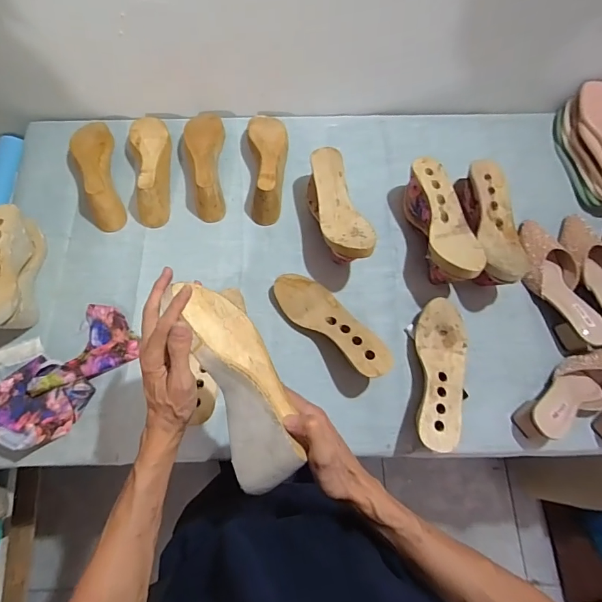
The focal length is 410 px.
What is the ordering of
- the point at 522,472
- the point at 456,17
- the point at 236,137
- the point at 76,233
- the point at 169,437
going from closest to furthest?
the point at 169,437
the point at 456,17
the point at 76,233
the point at 236,137
the point at 522,472

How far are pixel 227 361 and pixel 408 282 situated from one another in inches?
20.74

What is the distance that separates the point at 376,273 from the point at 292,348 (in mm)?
223

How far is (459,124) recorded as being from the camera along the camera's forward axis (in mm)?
975

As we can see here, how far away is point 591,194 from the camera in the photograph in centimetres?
89.6

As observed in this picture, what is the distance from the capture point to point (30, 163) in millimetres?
822

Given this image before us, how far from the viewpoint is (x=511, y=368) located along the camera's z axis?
81.1cm

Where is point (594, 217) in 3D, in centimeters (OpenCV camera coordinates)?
(60.4, -18.3, 90.6)

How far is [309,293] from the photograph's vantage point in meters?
0.772

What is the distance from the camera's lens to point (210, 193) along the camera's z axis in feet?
2.489

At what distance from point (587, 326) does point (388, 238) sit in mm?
368

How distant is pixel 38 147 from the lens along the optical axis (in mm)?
827

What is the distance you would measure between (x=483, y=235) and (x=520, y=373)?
26.2cm

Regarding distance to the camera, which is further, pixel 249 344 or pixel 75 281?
pixel 75 281

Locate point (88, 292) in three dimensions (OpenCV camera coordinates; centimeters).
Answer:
(-40.6, -2.1, 74.8)

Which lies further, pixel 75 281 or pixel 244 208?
pixel 244 208

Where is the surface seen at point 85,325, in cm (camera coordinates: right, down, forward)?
(-40.0, 4.1, 73.3)

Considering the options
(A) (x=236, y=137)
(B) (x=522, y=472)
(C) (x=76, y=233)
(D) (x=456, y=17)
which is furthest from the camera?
(B) (x=522, y=472)

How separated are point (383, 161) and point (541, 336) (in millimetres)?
456

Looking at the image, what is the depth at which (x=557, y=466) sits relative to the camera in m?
1.457

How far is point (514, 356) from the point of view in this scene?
0.816 metres

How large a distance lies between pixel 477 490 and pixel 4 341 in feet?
4.881
